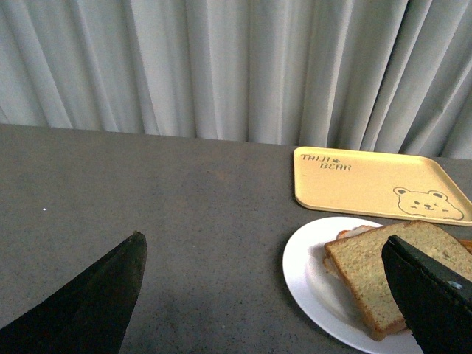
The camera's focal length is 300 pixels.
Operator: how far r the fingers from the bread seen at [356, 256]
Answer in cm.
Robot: I estimate 29.2 centimetres.
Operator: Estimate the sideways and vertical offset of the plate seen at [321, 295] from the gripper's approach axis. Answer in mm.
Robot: Move 95 millimetres right and 227 millimetres down.
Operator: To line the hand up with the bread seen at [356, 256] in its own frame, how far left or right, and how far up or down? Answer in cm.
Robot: Move 13.6 centimetres right and 18.4 centimetres down.
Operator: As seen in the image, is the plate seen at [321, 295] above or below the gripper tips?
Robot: In the image, the plate seen at [321, 295] is below the gripper tips.
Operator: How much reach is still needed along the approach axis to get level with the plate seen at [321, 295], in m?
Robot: Around 0.160 metres forward.
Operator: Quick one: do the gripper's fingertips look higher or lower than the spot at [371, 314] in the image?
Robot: The gripper's fingertips are higher in the image.
